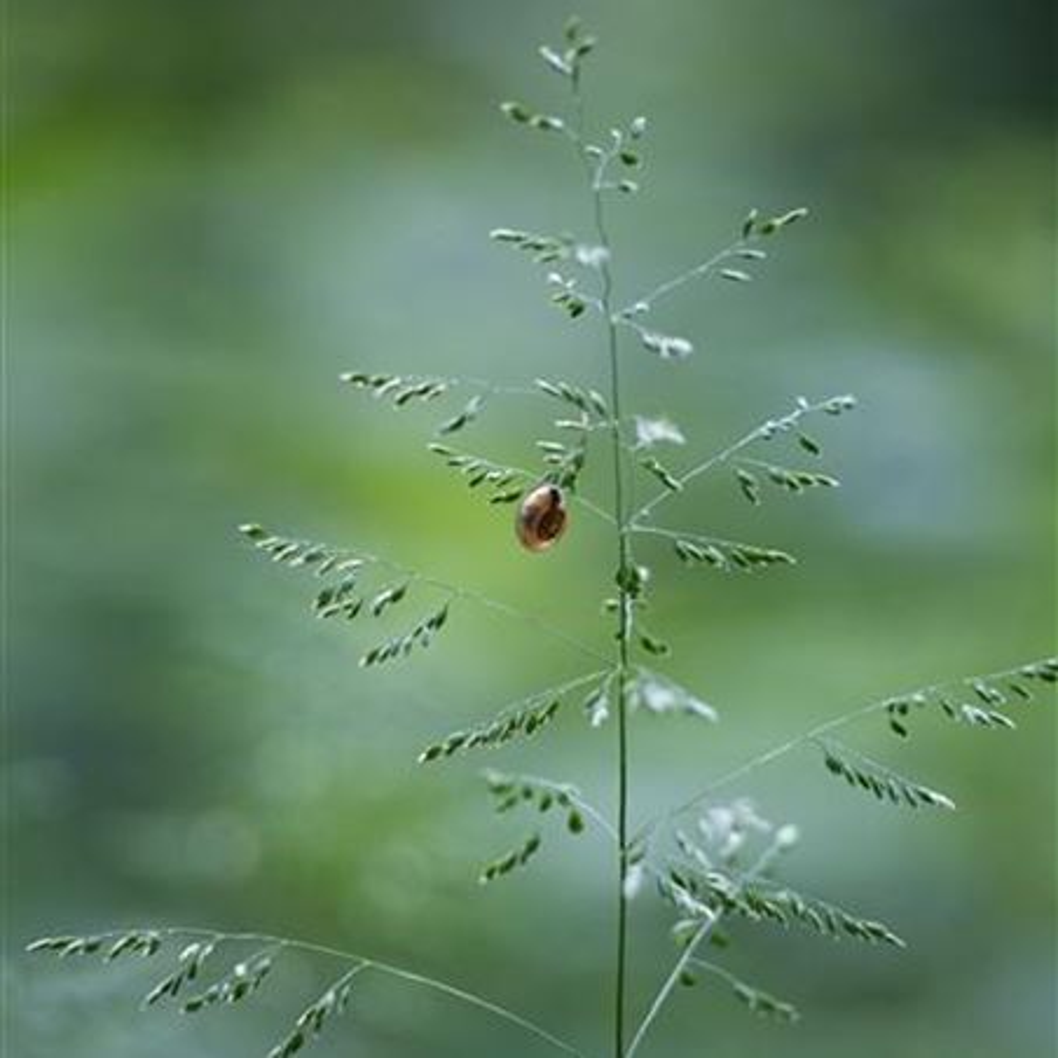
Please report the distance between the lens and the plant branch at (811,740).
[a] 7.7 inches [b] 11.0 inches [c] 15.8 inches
b

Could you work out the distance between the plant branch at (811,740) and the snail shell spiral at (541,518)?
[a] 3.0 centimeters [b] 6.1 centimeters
a

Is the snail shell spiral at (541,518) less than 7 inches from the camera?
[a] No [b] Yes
a

